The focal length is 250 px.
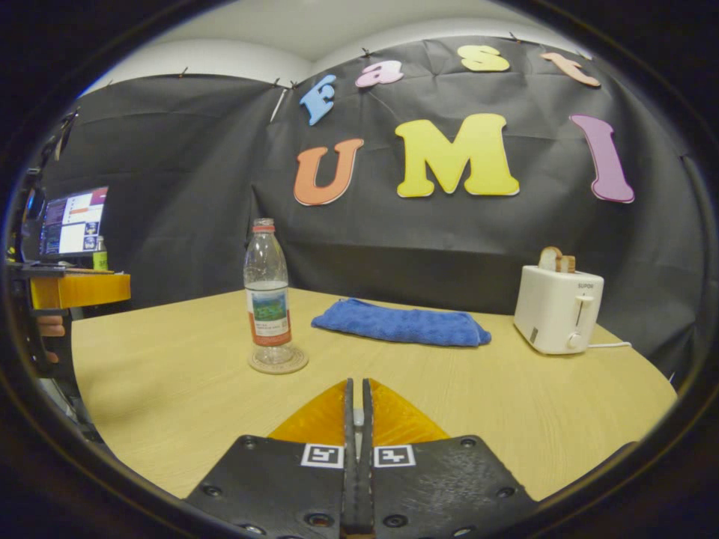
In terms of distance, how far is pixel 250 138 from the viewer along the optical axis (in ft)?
4.117

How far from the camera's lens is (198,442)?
12.4 cm

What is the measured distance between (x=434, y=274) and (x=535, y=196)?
0.408 meters

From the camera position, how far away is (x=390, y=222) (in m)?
0.809

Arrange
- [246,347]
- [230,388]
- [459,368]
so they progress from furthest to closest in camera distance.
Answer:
[246,347] → [459,368] → [230,388]

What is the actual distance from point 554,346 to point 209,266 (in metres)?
1.452

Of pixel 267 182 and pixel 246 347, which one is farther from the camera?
pixel 267 182

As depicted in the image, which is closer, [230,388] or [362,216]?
[230,388]

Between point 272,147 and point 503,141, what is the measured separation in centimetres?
124.7

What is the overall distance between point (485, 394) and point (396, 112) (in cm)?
102.6

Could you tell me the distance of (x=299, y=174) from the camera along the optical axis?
3.600 feet

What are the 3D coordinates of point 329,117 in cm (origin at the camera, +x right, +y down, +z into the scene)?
(-14.6, -88.1, 101.7)

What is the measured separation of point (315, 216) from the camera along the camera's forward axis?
1023 mm

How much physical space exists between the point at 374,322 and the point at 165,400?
1.251 ft

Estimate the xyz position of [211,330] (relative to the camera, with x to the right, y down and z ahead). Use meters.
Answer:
(-0.307, 0.136, 0.429)

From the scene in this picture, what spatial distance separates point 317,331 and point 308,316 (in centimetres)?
11.8

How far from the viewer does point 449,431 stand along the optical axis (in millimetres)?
173

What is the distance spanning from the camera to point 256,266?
299 millimetres

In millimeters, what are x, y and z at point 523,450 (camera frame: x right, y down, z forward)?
(151, 177, 121)

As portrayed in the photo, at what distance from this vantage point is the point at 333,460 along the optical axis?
55mm

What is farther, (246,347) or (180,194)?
(180,194)

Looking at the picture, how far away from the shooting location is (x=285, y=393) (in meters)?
0.238

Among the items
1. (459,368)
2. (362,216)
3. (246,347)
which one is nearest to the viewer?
(459,368)
